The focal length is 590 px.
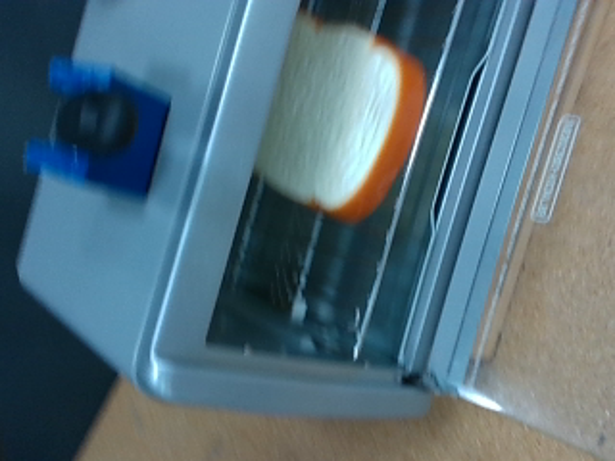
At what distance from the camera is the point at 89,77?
0.259 metres

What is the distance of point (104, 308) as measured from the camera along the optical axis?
1.001ft

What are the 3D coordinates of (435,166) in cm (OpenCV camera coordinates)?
(7.3, -3.9, 36.6)

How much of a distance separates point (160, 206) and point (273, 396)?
0.109 meters

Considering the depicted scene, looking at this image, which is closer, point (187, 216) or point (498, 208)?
point (187, 216)

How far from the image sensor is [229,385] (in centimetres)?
28.1

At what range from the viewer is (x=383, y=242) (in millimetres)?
342

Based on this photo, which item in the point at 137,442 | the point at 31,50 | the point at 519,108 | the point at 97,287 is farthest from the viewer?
the point at 137,442

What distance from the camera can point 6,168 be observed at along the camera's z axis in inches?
23.35

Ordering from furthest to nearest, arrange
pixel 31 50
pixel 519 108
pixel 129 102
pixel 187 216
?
1. pixel 31 50
2. pixel 519 108
3. pixel 187 216
4. pixel 129 102

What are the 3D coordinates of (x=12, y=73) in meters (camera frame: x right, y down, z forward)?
(-0.293, -0.149, 0.568)

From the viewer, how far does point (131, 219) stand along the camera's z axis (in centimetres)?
30.0

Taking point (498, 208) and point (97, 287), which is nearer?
point (97, 287)

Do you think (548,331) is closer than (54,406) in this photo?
Yes

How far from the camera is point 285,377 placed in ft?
0.979

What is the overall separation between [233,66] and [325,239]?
17.2cm

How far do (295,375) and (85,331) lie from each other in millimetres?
115

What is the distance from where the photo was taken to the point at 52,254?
36.4 cm

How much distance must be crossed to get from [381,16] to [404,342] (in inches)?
9.10

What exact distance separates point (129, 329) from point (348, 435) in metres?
0.266

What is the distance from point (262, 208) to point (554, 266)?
225mm

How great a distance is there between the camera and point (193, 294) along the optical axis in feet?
0.895

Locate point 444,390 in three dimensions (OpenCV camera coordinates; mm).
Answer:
(77, 97, 356)
